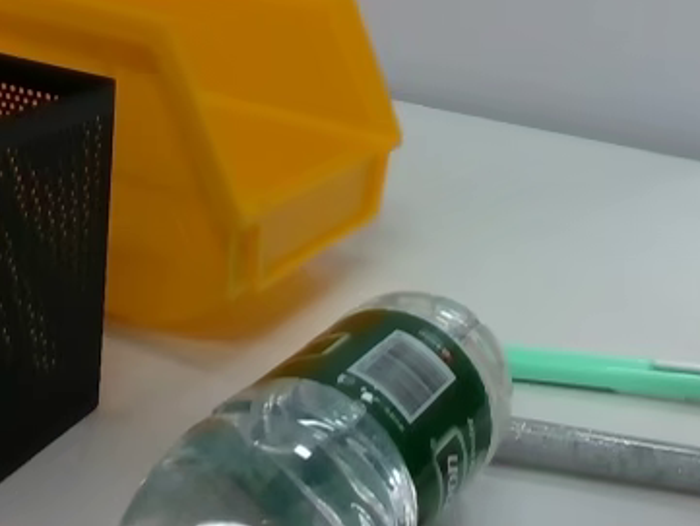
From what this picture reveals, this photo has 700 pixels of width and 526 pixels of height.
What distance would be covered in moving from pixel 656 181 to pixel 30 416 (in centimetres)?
47.1

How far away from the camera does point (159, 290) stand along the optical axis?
42.5 cm

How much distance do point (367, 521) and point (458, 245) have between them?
1.032 ft

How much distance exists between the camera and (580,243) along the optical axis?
0.596m

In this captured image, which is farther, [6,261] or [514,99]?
[514,99]

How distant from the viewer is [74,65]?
407mm

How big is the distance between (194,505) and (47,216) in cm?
10.8

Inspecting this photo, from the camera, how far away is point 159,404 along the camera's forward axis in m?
0.392

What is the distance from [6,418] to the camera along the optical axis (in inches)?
13.07

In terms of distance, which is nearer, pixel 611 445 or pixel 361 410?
pixel 361 410

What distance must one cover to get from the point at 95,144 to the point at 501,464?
165 mm

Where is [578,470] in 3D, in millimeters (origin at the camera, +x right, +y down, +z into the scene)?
(73, 66, 385)

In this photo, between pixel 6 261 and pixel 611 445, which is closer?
pixel 6 261

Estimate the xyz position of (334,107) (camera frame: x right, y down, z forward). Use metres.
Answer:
(-0.007, -0.067, 0.509)

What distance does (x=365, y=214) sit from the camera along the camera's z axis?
19.68 inches

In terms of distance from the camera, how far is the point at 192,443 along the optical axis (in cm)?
27.2

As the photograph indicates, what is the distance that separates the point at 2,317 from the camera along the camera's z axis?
31.7 cm

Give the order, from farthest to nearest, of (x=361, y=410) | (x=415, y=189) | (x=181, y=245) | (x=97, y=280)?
(x=415, y=189) → (x=181, y=245) → (x=97, y=280) → (x=361, y=410)

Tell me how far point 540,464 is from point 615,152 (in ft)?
1.368

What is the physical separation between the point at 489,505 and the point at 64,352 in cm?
13.7

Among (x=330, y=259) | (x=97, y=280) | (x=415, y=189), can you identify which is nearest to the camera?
(x=97, y=280)

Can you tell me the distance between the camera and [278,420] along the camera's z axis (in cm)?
27.7

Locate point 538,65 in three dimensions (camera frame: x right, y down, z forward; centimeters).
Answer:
(12.8, -13.5, 81.3)
